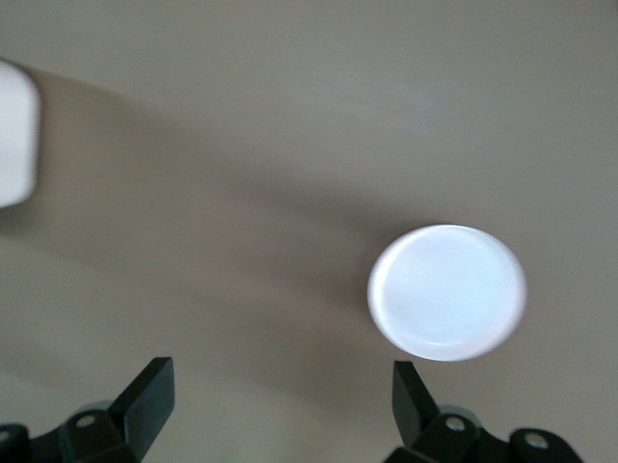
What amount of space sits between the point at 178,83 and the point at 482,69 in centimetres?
37.5

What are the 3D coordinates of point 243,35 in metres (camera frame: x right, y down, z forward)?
(-0.083, -0.244, 0.458)

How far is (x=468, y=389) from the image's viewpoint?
1.704 feet

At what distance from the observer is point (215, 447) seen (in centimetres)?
60.3

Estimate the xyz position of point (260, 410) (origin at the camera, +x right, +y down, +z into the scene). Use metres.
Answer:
(-0.079, 0.275, 0.575)

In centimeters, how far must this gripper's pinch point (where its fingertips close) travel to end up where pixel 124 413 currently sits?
6.9

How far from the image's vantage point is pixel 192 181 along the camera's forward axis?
0.509 metres

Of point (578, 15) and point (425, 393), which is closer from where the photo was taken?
point (425, 393)

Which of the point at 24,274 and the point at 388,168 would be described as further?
the point at 24,274

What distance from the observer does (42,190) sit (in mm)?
544

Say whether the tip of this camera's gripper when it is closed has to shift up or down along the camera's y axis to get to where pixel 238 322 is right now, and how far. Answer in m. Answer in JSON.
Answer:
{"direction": "down", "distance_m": 0.072}

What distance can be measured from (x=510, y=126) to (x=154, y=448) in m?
0.720

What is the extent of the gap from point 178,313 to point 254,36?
0.398m

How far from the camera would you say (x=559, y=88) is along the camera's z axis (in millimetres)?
423

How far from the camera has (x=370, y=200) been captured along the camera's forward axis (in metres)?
0.481

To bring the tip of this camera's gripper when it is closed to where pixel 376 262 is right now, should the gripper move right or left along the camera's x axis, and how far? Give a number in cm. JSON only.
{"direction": "right", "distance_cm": 9.7}

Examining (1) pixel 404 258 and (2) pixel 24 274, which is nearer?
(1) pixel 404 258

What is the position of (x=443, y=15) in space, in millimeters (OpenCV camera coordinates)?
(151, -249, 423)

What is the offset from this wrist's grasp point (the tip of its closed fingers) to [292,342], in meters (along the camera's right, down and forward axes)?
(-0.017, 0.100, 0.378)

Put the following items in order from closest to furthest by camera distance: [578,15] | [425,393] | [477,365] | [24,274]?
[425,393] → [578,15] → [477,365] → [24,274]

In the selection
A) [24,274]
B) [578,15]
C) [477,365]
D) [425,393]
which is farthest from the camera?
[24,274]

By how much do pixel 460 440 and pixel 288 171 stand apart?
41.9cm

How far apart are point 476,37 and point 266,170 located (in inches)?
11.57

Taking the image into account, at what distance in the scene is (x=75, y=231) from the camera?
55.1 centimetres

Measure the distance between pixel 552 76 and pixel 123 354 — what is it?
0.704 meters

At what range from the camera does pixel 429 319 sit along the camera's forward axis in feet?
1.633

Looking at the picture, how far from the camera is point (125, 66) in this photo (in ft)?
1.597
